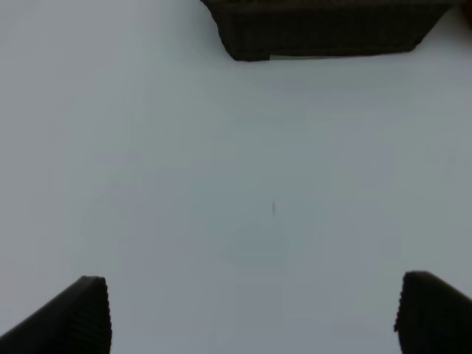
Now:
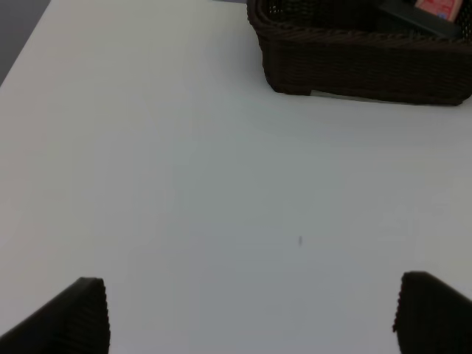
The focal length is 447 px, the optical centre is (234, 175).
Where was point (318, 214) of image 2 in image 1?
[288, 179]
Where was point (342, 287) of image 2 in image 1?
[315, 243]
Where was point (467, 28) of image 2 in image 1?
out of view
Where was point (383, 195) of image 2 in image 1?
[346, 151]
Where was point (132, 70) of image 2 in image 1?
[92, 57]
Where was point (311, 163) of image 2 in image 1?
[277, 129]
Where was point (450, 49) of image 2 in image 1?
[395, 2]
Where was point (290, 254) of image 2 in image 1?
[266, 219]
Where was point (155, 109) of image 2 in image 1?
[121, 95]
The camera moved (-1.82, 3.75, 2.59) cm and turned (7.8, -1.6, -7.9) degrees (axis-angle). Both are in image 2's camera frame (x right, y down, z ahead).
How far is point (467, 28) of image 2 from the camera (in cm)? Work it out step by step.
Same point in image 1: out of view, so can't triangulate
Depth by eye ~ 58.1 cm
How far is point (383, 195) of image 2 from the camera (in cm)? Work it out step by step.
Same point in image 1: (346, 151)
Lens distortion: small
With the camera's turn undone = (346, 151) rotated by (-7.8, 1.6, 7.9) degrees = (358, 229)
Parallax in y = 229 - 195 = 34 px
Pixels from centre = 229 - 175 = 54 px
Depth = (focal length * move down - pixels from centre * move ahead) / parallax = (447 * 3.75 - 54 * 2.59) / 34 = (1676.25 - 139.86) / 34 = 1536.39 / 34 = 45.2 cm
